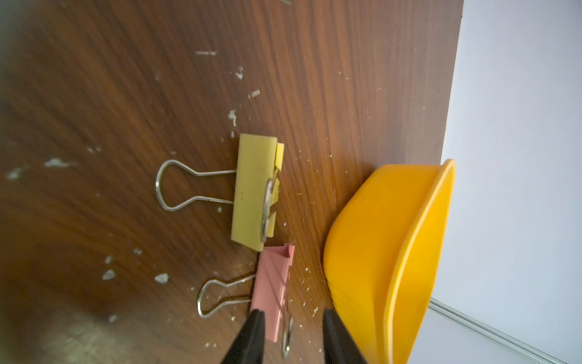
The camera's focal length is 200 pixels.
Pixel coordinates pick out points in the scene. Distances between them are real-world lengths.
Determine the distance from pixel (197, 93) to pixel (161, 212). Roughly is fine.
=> 0.05 m
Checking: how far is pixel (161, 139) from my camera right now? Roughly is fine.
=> 0.08 m
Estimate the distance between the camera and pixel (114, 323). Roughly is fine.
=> 0.08 m
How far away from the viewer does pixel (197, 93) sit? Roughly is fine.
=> 0.09 m
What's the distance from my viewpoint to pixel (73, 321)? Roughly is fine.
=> 0.07 m
